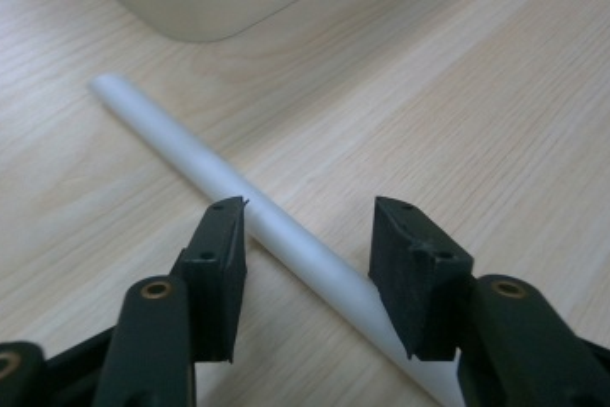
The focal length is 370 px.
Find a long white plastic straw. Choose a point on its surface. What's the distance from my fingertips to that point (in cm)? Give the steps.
Where the fingertips would meet: pixel (312, 228), depth ~ 11.4 cm
Long white plastic straw: pixel (349, 292), depth ~ 10.2 cm
Forward = object depth - fingertip depth = 10.2 - 11.4 = -1.2 cm
Right of the fingertips ~ 0.9 cm
Down from the fingertips ~ 1.7 cm
Distance = sqrt(forward**2 + right**2 + down**2) = sqrt((-1.2)**2 + 0.9**2 + 1.7**2) = 2.3 cm
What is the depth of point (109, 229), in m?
0.12
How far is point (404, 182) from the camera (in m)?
0.13
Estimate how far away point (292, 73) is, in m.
0.15
